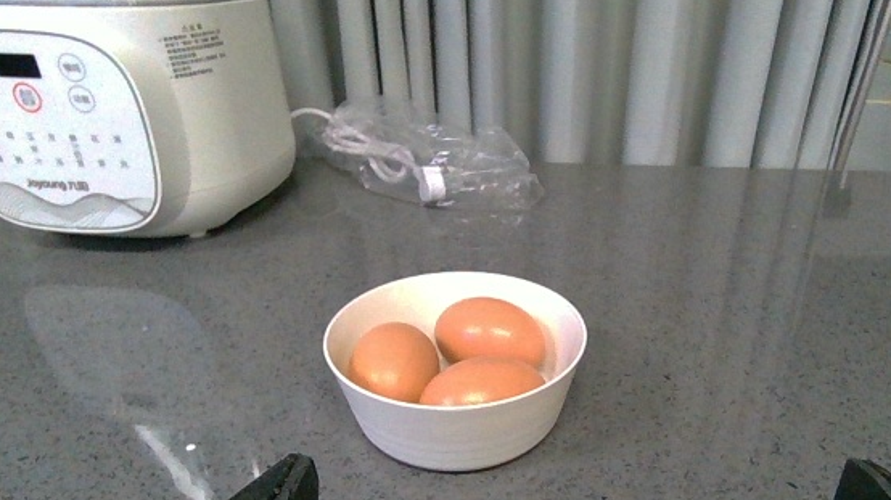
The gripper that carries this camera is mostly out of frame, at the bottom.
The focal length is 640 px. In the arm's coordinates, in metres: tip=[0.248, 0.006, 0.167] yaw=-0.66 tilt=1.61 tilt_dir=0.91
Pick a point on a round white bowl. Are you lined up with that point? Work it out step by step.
Round white bowl: pixel (486, 436)
Going straight down, the gripper lands: below the image
Gap right in the image ≈ -0.021 m
Gap up in the image ≈ 0.130 m
Image right, in the arm's axes = (cos(yaw), sin(yaw)) = (cos(-0.66), sin(-0.66)) = (0.790, -0.613)
Image up, in the arm's axes = (-sin(yaw), cos(yaw)) = (0.613, 0.790)
Move = gap right · image right + gap up · image up = -0.021 · (0.790, -0.613) + 0.130 · (0.613, 0.790) = (0.063, 0.116) m
New position = tip + move = (0.248, 0.006) + (0.063, 0.116) = (0.311, 0.122) m
Distance to move = √(0.063² + 0.116²) = 0.132 m
Lined up (within 0.02 m)? 0.132 ≥ 0.02, so no
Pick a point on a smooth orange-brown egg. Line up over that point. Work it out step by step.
Smooth orange-brown egg: pixel (478, 380)
Going straight down, the gripper lands: below the image
Gap right in the image ≈ -0.024 m
Gap up in the image ≈ 0.147 m
Image right, in the arm's axes = (cos(yaw), sin(yaw)) = (cos(-0.66), sin(-0.66)) = (0.790, -0.613)
Image up, in the arm's axes = (-sin(yaw), cos(yaw)) = (0.613, 0.790)
Move = gap right · image right + gap up · image up = -0.024 · (0.790, -0.613) + 0.147 · (0.613, 0.790) = (0.071, 0.131) m
New position = tip + move = (0.248, 0.006) + (0.071, 0.131) = (0.319, 0.137) m
Distance to move = √(0.071² + 0.131²) = 0.149 m
Already lined up (within 0.02 m)? 0.149 ≥ 0.02, so no
